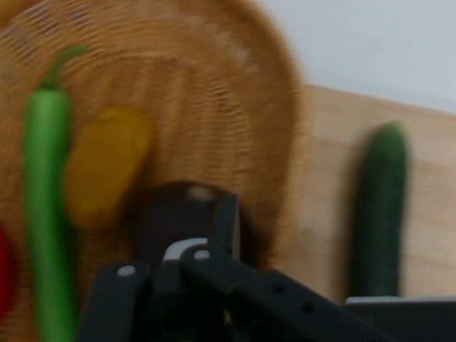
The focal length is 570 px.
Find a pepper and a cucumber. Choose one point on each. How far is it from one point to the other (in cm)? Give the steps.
Pepper: pixel (47, 116), depth ≈ 40.5 cm
Cucumber: pixel (379, 184), depth ≈ 39.9 cm
Difference in the image plane ≈ 23.7 cm
Depth difference = 40.5 − 39.9 = 0.6 cm
Distance = √(difference in the image plane² + depth difference²) = √(23.7² + 0.6²) = 23.7 cm
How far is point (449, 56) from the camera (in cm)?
48.0
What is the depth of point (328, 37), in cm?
49.2
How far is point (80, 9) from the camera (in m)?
0.42
